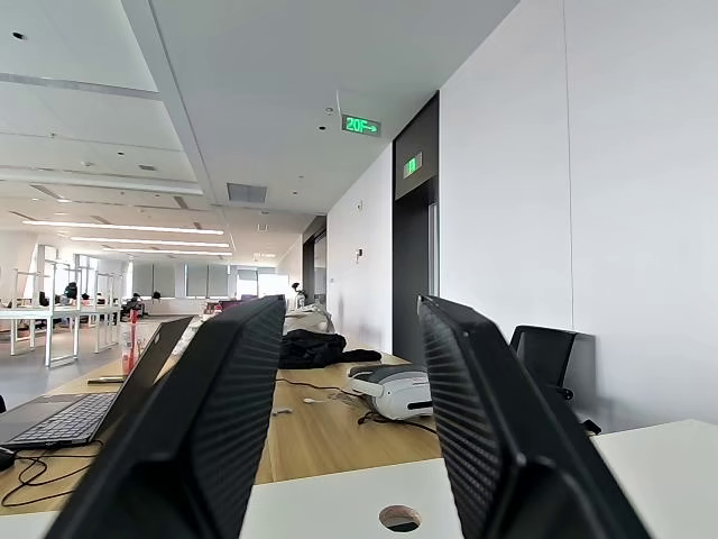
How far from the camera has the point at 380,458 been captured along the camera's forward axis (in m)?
0.571

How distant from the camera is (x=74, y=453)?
55.6 centimetres

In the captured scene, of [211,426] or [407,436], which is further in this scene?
[407,436]

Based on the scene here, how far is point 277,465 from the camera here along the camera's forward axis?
1.781 ft

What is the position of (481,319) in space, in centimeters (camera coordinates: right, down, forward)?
(2.5, 0.7, 7.3)

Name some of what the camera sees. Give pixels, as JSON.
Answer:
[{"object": "office", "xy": [168, 336]}]

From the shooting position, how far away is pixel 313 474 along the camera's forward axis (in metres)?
0.515

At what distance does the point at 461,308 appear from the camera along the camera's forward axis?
0.082m

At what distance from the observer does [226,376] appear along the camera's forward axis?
0.209 feet

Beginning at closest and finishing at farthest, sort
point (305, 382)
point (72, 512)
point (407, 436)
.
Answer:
point (72, 512) → point (407, 436) → point (305, 382)

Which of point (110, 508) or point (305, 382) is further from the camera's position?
point (305, 382)

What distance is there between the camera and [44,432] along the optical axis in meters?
0.604

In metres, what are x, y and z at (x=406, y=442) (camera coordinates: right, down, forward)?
(0.077, 0.289, 0.628)

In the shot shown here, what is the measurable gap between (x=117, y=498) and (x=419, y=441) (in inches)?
25.92

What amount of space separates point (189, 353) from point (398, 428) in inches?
27.10

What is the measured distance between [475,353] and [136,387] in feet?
2.733

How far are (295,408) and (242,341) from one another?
77.4 cm

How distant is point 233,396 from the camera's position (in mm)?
67
